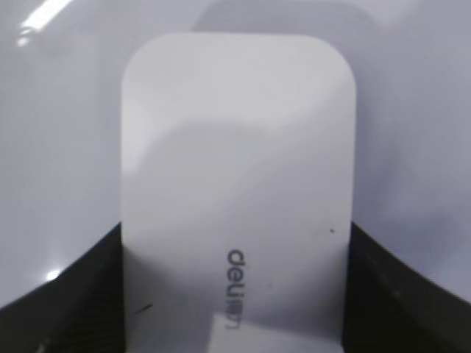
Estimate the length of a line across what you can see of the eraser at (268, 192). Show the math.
Real span ≈ 6.1 cm
Endpoints: (121, 192), (352, 192)
Span in pixels = 352 - 121 = 231 px
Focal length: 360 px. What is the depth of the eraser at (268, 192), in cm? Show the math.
Distance from the camera = focal length * real span / span in pixels = 360 * 6.1 / 231 = 9.5 cm
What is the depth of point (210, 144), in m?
0.094
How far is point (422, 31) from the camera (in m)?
0.114
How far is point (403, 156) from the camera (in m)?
0.121
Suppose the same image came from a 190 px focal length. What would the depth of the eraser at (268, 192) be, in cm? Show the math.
Distance from the camera = focal length * real span / span in pixels = 190 * 6.1 / 231 = 5.0 cm
